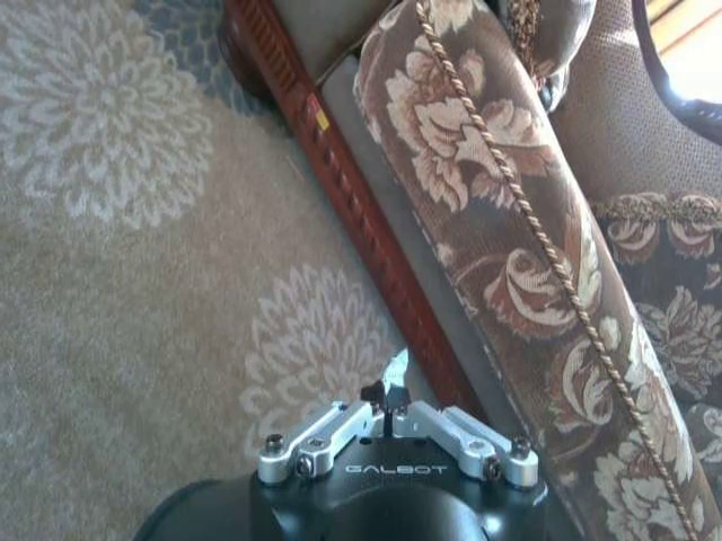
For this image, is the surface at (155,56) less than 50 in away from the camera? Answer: yes
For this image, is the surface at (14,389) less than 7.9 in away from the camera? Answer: no
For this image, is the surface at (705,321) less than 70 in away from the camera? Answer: yes
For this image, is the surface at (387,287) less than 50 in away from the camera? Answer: yes
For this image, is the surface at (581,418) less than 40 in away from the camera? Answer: yes
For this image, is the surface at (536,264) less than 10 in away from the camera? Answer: no
